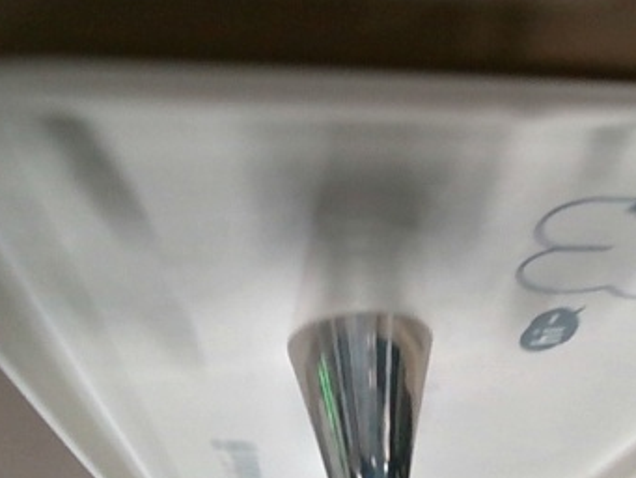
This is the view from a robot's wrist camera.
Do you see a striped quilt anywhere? Nope.
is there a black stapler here Nope.
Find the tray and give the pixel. 49,215
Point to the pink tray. I can't see the pink tray here.
